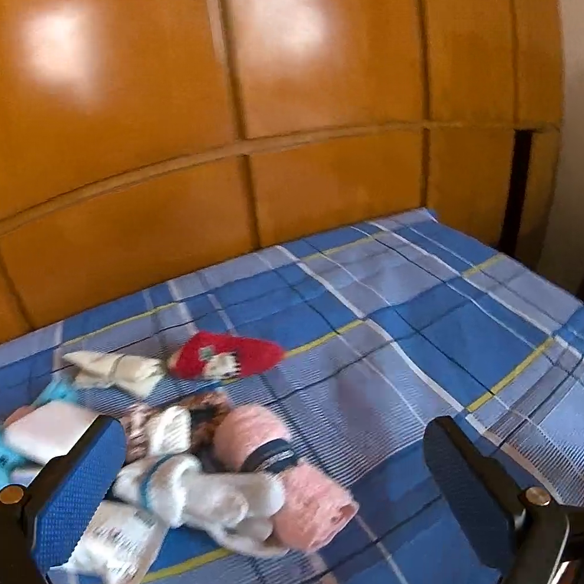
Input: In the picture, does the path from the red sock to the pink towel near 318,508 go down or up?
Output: down
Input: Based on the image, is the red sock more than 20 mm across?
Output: yes
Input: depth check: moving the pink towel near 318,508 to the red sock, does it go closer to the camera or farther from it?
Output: farther
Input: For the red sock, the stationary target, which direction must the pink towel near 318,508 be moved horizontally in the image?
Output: left
